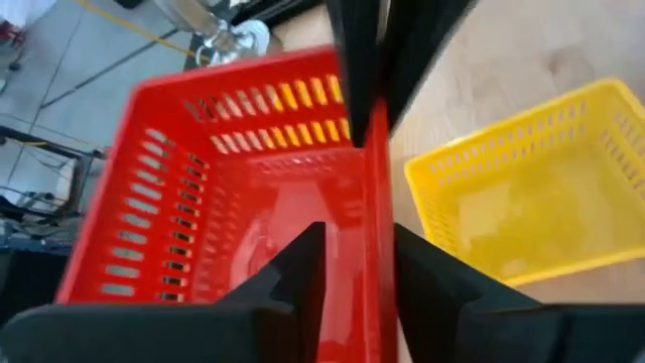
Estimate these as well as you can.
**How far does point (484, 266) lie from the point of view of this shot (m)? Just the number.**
0.267

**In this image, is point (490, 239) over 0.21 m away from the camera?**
Yep

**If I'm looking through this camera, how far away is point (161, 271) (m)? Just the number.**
0.153

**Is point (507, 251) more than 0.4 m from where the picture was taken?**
Nope

